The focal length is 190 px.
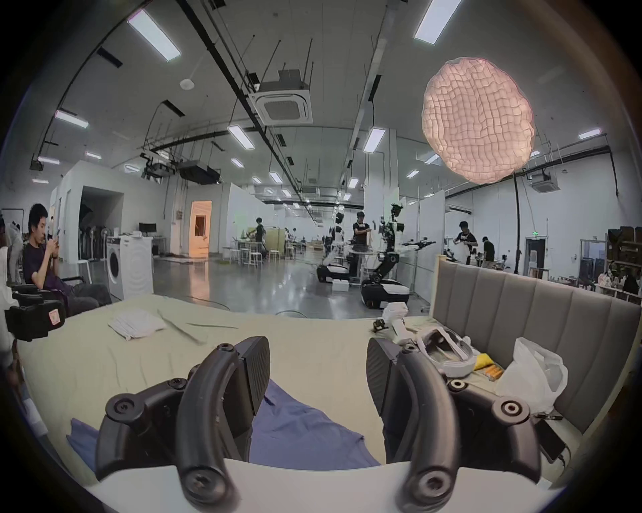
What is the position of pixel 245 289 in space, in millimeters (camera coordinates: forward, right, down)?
(3206, -1363, 580)

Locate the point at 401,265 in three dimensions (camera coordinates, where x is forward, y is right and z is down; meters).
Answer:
(4.059, 1.817, 0.195)

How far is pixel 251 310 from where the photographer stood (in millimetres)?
2273

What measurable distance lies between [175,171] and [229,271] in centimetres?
517.6

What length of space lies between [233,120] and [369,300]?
5.493 meters

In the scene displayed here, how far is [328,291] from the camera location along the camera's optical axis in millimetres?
3452

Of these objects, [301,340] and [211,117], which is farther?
[211,117]

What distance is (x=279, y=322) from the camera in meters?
0.921

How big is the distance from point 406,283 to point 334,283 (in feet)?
5.040

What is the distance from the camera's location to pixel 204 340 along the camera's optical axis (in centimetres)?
62.2

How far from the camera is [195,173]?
5544 millimetres

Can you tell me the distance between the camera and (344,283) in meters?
3.543

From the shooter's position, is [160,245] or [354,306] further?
[160,245]

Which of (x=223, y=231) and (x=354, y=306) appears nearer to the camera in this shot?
(x=354, y=306)

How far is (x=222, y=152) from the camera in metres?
6.162

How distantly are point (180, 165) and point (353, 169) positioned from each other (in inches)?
257.99

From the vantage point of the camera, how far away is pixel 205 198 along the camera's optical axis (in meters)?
6.443
